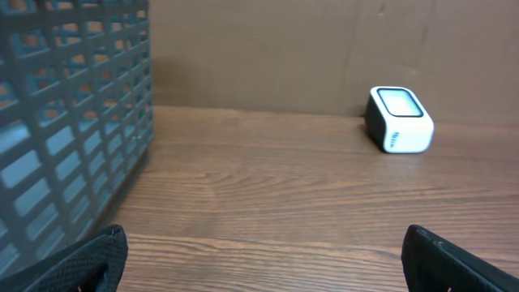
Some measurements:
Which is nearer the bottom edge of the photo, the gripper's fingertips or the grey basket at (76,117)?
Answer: the gripper's fingertips
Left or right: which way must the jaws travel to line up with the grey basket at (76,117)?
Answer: left
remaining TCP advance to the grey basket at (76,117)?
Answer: 125mm
